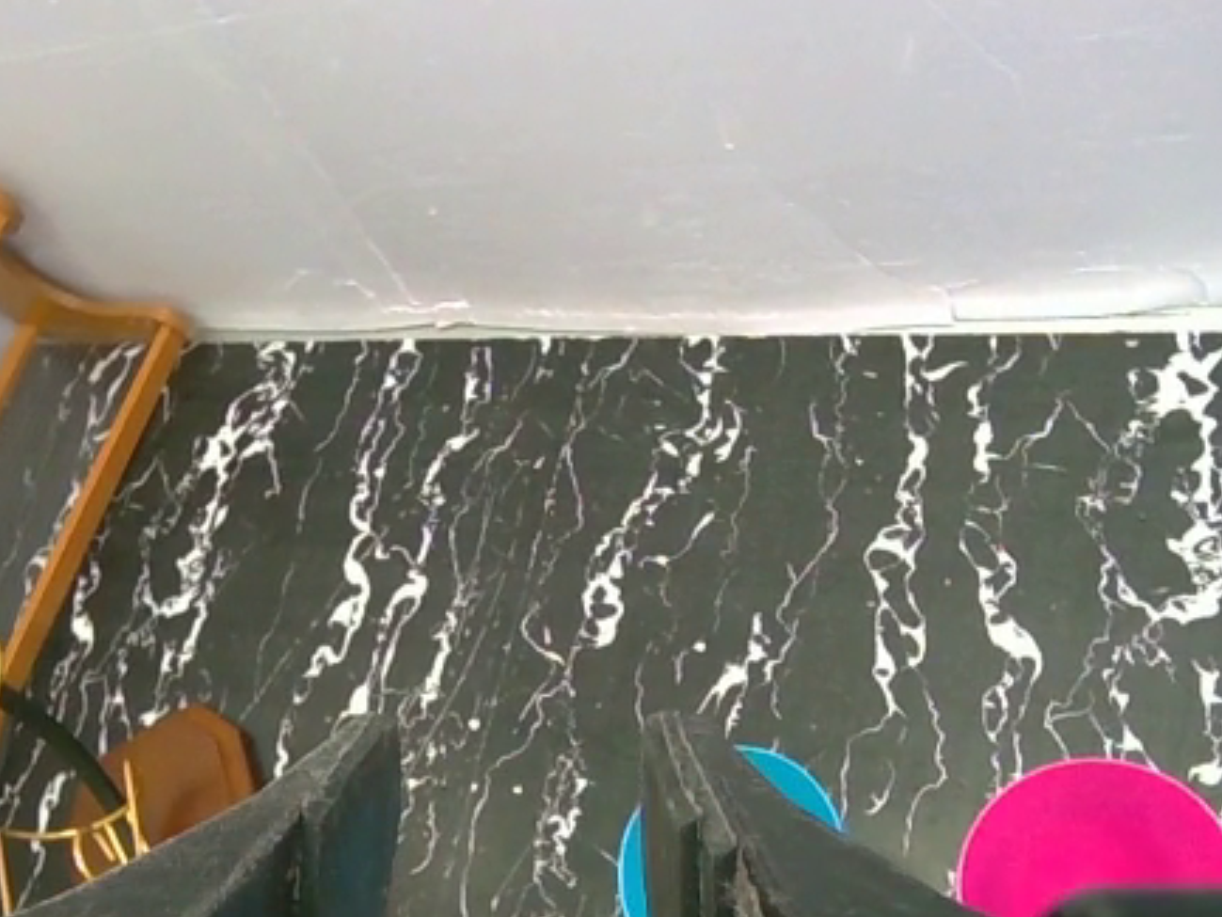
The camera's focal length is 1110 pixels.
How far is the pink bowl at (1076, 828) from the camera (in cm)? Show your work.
True size: about 7.6 cm
Opposite edges: (959, 858), (1212, 814)
Size in pixels = sqrt((1212 - 959)^2 + (858 - 814)^2) = 257 px
Distance = focal length * true size / size in pixels = 1110 * 7.6 / 257 = 32.8 cm
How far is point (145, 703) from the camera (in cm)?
72.6
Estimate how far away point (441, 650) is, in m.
0.657
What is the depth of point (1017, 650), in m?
0.536
